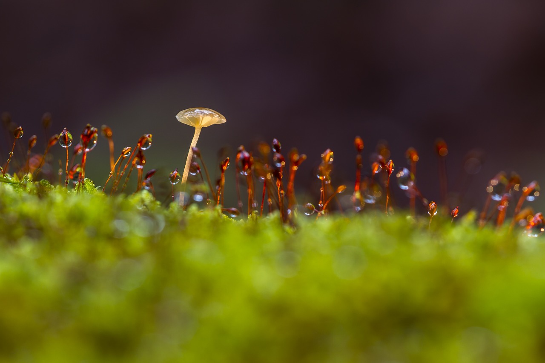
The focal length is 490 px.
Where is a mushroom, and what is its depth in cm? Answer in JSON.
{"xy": [198, 124], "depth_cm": 7.8}
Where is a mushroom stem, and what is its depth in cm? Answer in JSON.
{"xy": [189, 161], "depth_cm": 7.0}
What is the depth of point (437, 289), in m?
0.035
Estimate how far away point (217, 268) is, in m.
0.036
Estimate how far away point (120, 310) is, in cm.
3.3
